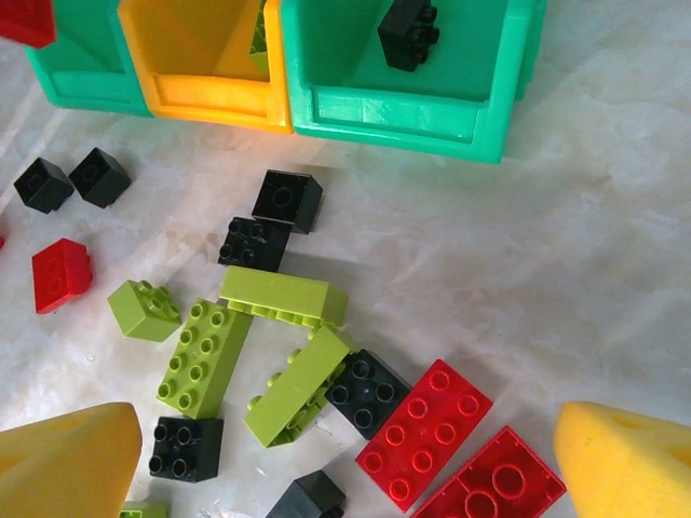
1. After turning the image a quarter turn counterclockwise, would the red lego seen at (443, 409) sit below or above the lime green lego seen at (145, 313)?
above
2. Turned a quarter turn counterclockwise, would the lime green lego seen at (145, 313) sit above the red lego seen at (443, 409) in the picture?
no
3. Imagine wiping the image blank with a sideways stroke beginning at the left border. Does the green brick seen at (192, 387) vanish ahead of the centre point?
yes
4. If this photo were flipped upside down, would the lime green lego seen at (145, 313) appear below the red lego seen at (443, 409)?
yes
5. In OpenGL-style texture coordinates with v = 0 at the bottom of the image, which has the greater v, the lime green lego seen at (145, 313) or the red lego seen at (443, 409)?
the lime green lego
